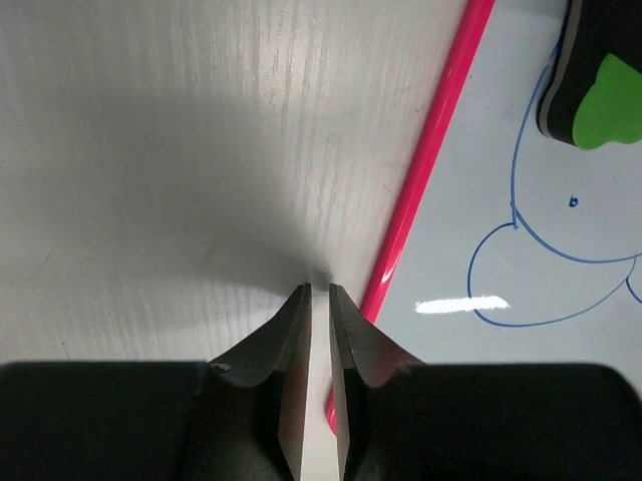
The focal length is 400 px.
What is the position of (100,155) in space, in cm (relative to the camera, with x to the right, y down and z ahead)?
(-6.2, -2.5, 10.8)

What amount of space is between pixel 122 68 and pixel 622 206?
0.20 metres

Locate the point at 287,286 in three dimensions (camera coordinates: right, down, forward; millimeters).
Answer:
(-13, 15, 146)

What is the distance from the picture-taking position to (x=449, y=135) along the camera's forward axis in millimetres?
135

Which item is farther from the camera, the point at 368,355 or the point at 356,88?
the point at 356,88

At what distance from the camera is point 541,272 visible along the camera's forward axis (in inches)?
7.07

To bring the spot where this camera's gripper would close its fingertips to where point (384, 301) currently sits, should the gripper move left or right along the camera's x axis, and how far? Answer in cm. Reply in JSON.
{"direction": "right", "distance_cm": 2.7}

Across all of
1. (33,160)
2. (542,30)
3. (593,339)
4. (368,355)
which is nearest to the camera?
(368,355)

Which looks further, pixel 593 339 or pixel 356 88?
pixel 593 339

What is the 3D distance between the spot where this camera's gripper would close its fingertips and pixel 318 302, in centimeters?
0.6

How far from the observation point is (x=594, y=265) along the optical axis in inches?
7.45

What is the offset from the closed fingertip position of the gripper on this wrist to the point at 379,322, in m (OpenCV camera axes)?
(0.025, 0.015, 0.017)

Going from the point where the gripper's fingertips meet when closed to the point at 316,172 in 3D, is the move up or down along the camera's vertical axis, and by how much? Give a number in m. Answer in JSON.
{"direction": "up", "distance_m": 0.041}

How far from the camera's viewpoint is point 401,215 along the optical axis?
5.68 inches

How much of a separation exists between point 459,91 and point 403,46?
0.03 metres

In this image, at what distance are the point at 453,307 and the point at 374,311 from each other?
39 mm

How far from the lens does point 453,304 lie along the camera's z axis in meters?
0.17

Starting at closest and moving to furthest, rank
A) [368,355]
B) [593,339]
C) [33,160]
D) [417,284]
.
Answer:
[368,355], [33,160], [417,284], [593,339]

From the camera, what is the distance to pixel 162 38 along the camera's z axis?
100 millimetres

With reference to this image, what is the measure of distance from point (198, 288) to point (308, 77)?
7.8 cm

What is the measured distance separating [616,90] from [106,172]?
0.510 ft

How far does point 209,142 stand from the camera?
115mm

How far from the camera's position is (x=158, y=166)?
0.374 ft

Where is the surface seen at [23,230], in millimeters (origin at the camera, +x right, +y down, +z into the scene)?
(-86, -5, 111)

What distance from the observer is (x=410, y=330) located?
173 mm

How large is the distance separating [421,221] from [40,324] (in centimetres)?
13.5

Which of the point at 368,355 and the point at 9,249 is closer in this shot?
the point at 368,355
